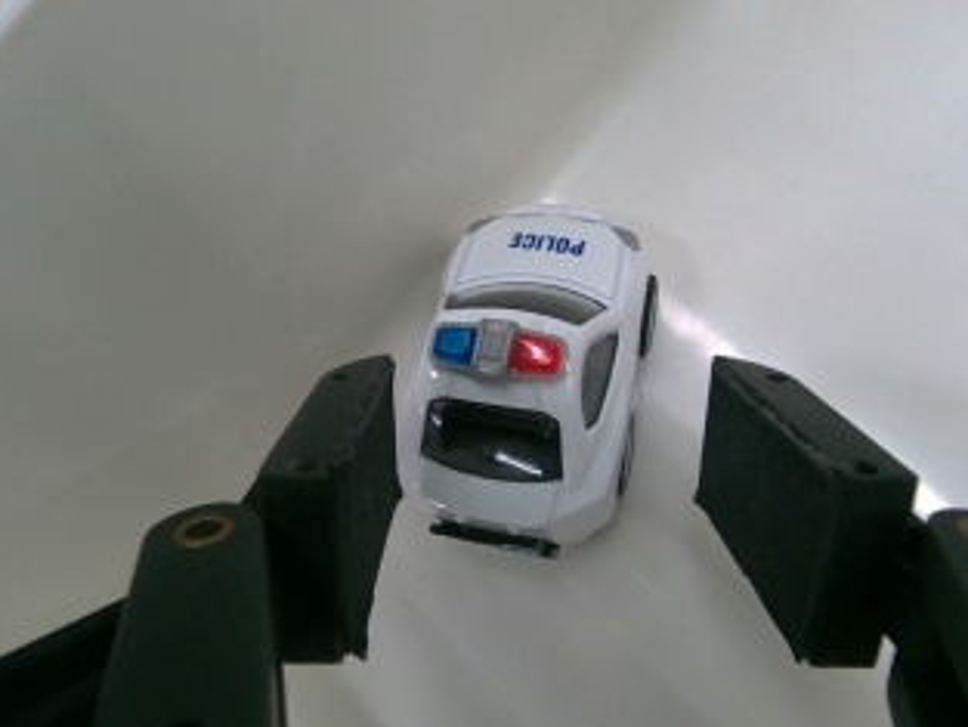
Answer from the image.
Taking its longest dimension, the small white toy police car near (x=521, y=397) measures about 0.066 metres.
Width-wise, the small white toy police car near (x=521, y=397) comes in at 0.039 metres.
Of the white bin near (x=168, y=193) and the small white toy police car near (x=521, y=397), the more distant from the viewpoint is the small white toy police car.
